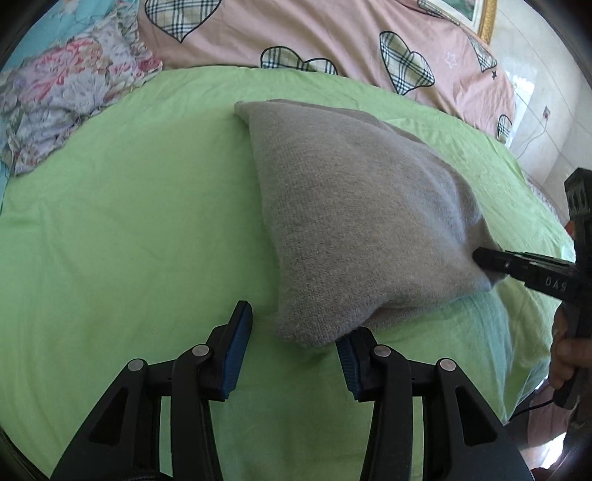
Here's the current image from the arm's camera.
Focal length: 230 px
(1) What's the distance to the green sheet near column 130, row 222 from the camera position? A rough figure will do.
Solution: 139 millimeters.
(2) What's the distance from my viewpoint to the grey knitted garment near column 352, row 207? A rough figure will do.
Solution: 116 millimeters.
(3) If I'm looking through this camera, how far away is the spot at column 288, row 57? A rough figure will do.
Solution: 412 millimeters.
